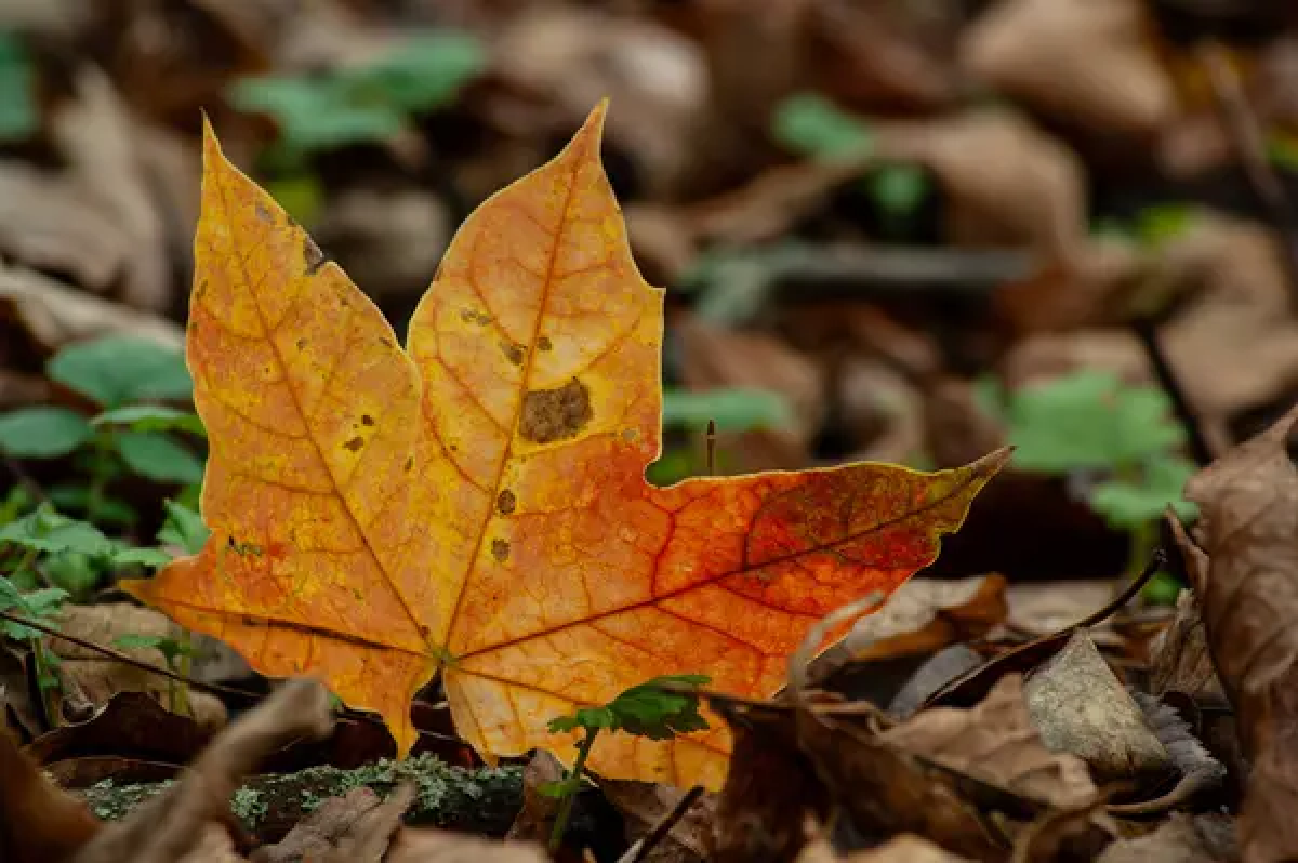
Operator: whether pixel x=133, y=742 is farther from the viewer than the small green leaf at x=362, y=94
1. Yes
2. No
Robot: 2
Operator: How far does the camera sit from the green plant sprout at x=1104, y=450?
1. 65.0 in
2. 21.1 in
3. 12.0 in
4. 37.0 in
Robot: 3
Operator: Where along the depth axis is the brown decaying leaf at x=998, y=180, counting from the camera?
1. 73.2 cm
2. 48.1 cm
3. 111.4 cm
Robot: 2
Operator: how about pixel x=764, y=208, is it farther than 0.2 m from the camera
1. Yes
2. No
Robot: 1
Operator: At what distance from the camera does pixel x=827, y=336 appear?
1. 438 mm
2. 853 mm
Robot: 1
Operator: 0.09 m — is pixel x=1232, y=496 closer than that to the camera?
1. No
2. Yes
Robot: 1
